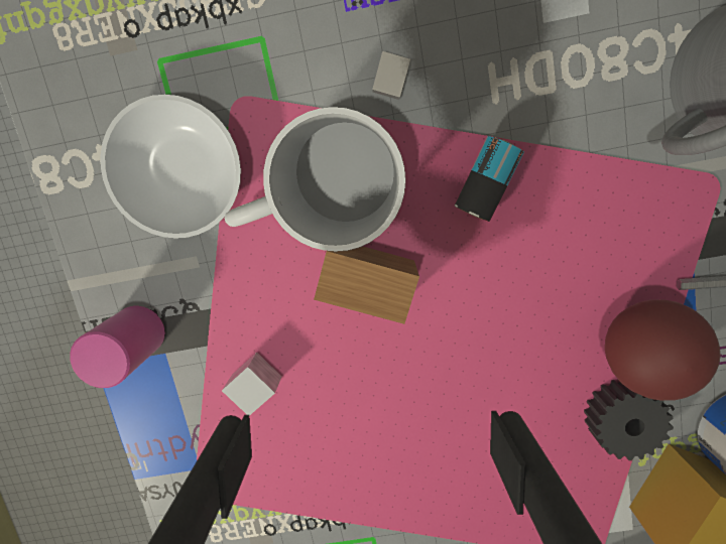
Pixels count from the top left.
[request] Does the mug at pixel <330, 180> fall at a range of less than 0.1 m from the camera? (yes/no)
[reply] no
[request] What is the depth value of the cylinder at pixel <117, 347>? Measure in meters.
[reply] 0.33 m
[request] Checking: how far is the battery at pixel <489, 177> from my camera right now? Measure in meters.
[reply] 0.33 m
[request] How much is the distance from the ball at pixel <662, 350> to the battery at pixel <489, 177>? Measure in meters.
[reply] 0.15 m
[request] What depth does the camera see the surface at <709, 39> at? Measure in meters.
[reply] 0.30 m
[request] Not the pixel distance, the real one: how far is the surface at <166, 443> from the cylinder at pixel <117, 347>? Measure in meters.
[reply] 0.12 m
